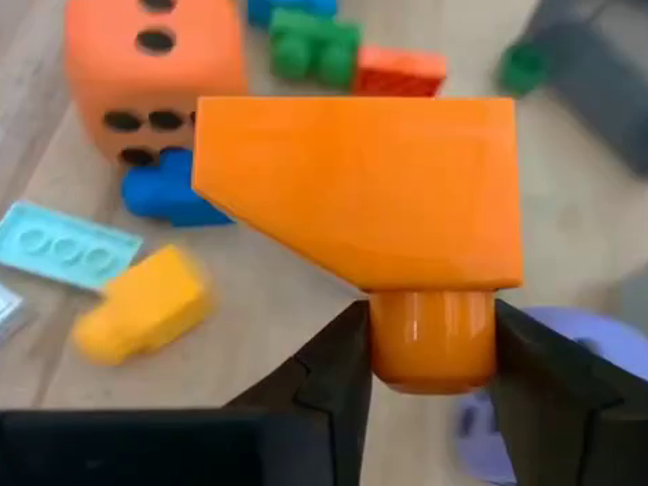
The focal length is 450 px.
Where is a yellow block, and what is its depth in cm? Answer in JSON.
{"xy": [157, 302], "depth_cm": 20.8}
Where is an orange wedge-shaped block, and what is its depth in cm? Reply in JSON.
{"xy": [372, 178], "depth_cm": 8.7}
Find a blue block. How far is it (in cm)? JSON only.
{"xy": [161, 197], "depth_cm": 23.2}
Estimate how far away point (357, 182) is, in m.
0.09
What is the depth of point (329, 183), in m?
0.09
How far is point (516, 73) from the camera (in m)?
0.37
